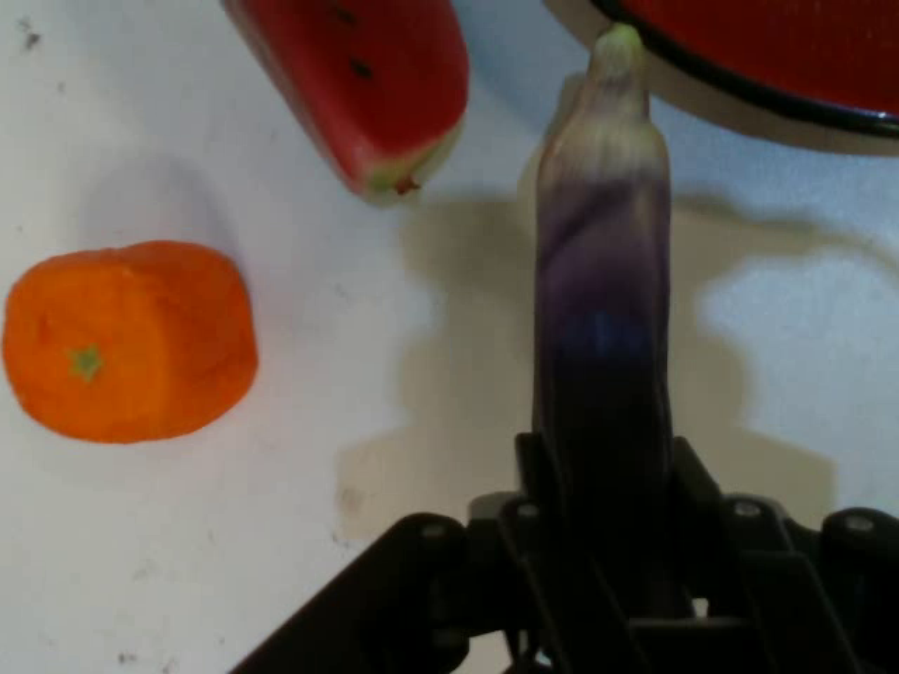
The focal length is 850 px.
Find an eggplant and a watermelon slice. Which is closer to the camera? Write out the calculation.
Eggplant: pixel (604, 186), depth ≈ 15.9 cm
Watermelon slice: pixel (370, 73), depth ≈ 18.5 cm
Compare the depths: 15.9 < 18.5
Answer: eggplant
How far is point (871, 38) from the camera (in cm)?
20.9
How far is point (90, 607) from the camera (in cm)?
29.4
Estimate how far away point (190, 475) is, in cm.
28.0
